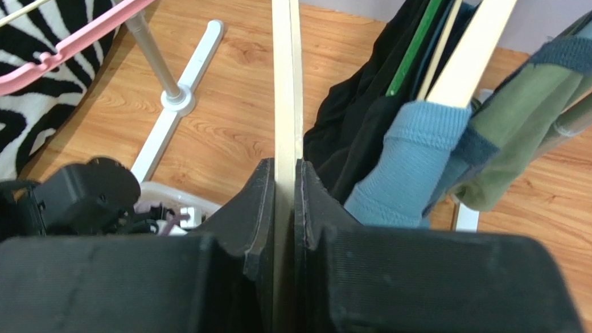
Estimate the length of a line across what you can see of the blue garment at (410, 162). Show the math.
Real size ~ 3.0 cm
Edges: (383, 150), (439, 176)
Size in the image = sqrt((439 - 383)**2 + (176 - 150)**2) = 62 px
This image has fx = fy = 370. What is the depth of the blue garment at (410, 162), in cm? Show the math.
Distance from the camera = focal length * real size / size in the image = 370 * 3.0 / 62 = 17.9 cm
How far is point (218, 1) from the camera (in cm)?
79.7
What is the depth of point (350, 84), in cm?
57.8
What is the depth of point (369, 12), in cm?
74.3
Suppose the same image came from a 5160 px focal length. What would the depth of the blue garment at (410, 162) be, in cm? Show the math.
Distance from the camera = focal length * real size / size in the image = 5160 * 3.0 / 62 = 249.7 cm
